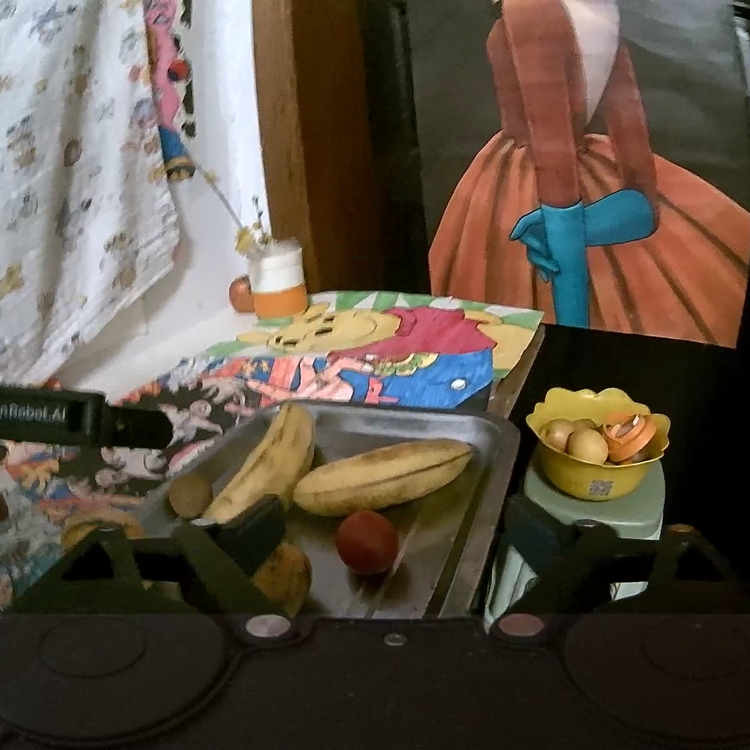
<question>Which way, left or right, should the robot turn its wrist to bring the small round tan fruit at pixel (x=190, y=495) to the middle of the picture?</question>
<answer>Left.</answer>
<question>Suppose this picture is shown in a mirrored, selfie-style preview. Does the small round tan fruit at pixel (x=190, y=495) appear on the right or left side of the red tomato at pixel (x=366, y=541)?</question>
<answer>Right.</answer>
